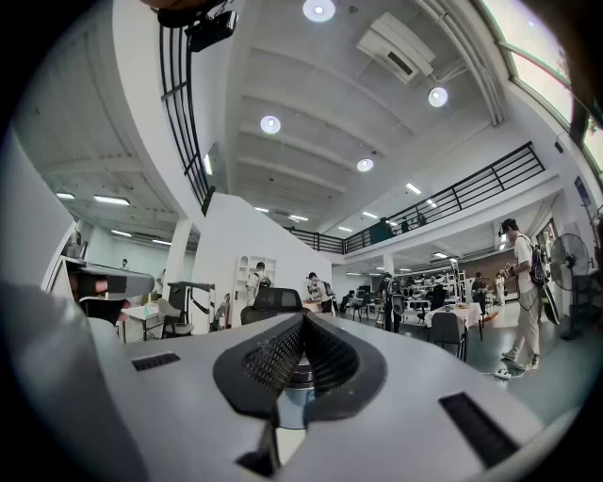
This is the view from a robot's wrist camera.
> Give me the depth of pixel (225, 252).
Approximately 3.46 metres
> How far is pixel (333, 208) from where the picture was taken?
Approximately 8.06 metres
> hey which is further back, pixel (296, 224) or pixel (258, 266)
Pixel (296, 224)
